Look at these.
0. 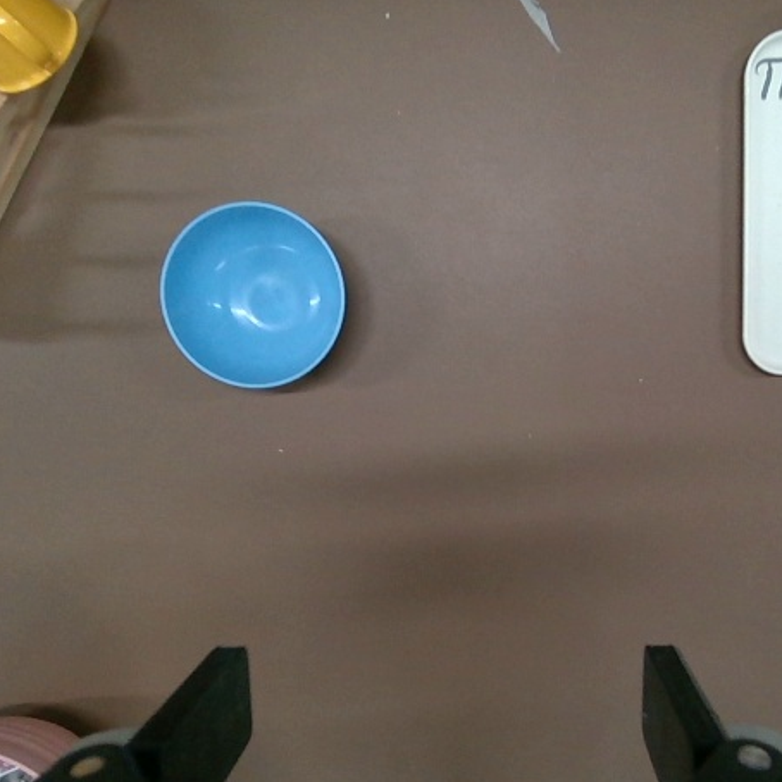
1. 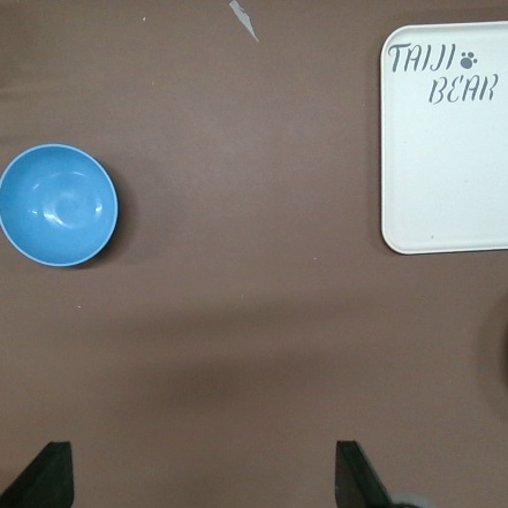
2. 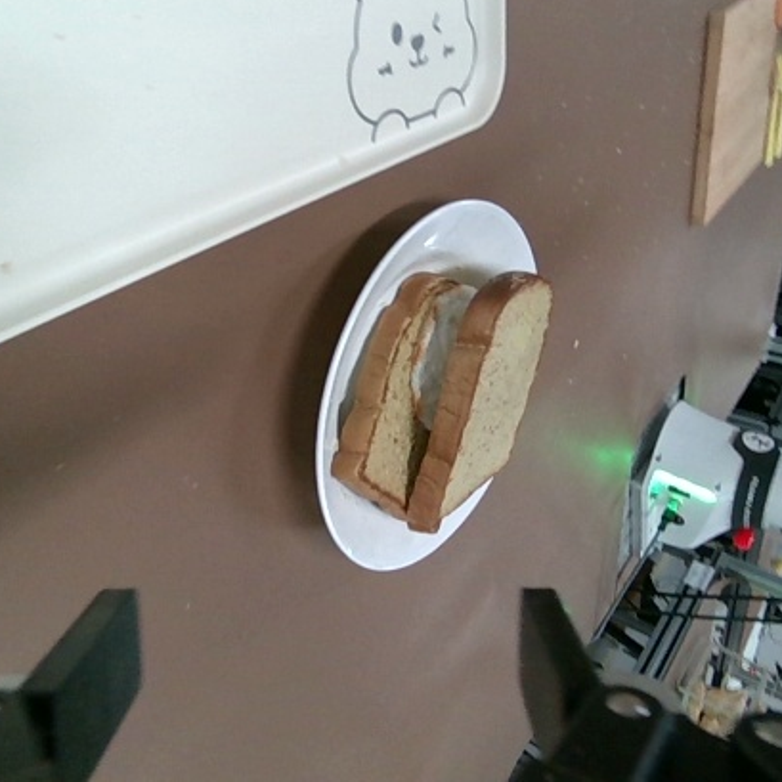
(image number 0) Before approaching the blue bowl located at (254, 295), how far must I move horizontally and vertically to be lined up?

Left 17.7 cm / up 11.8 cm.

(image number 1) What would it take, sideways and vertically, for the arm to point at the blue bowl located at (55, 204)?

Left 20.3 cm / up 12.2 cm.

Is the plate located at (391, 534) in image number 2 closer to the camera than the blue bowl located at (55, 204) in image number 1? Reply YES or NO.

YES.

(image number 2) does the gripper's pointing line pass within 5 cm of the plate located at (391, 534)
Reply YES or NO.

NO.

